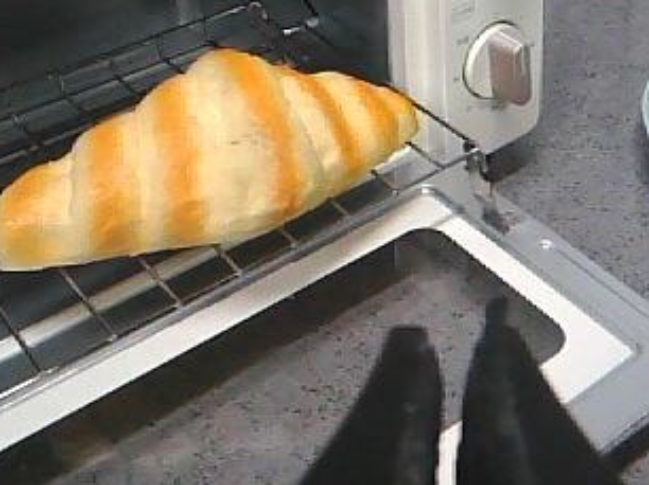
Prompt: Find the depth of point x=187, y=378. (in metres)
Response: It's about 0.432 m away.

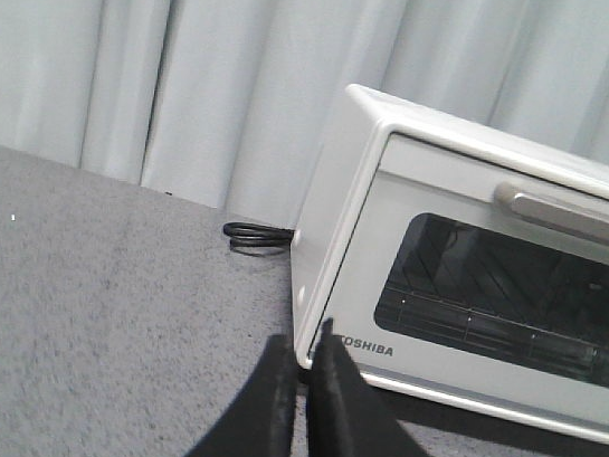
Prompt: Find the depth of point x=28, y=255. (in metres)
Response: It's about 0.447 m away.

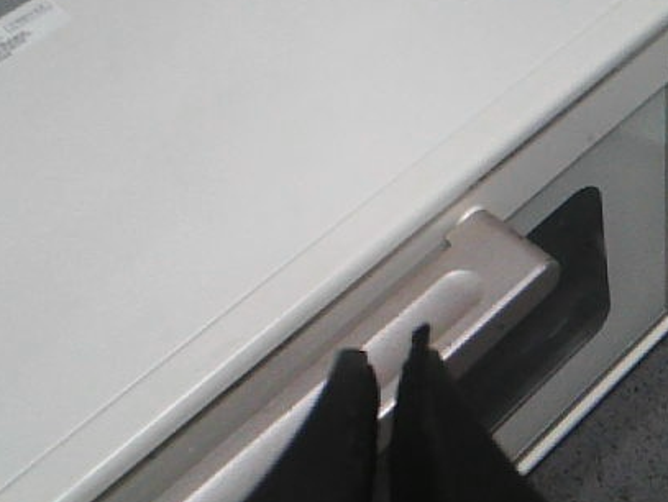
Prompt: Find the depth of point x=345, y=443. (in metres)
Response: It's about 0.087 m away.

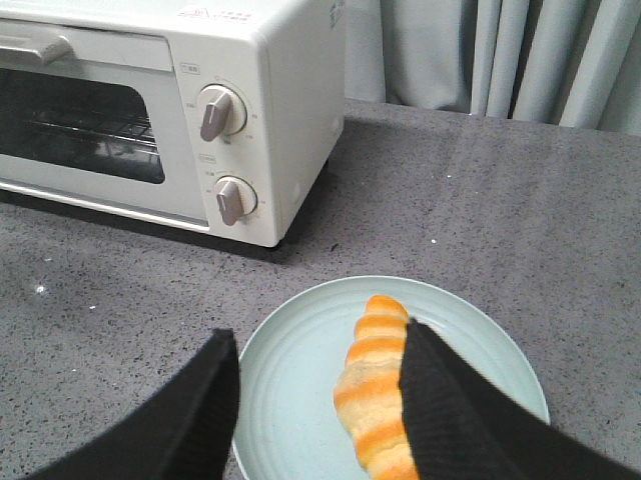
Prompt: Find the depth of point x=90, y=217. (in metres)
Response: It's about 0.484 m away.

